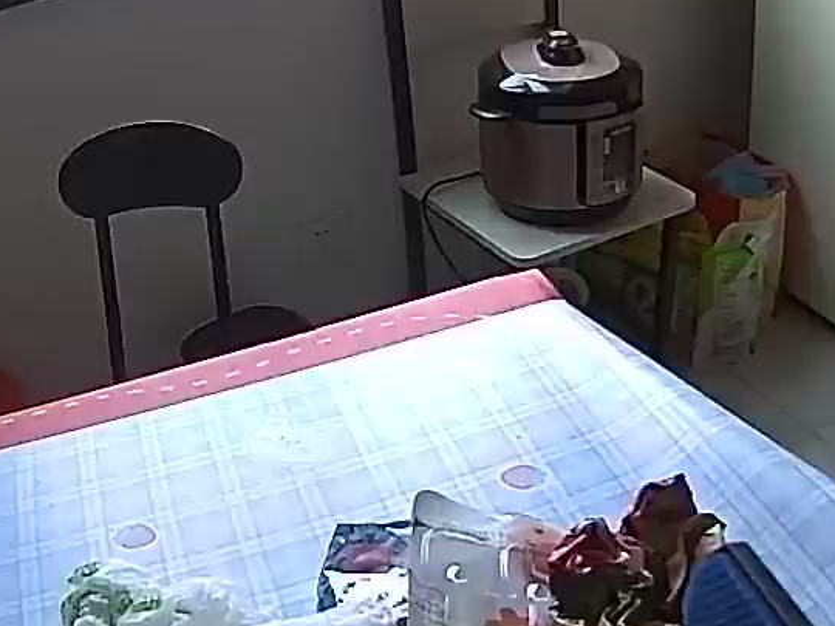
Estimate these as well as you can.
(1) To set a cup down right next to the pressure cooker, which side of the image should it go on, right or left?
Solution: Right
(2) Turning the image 90 degrees counterclockwise, in which half would the pressure cooker land, top or bottom?
Solution: Top
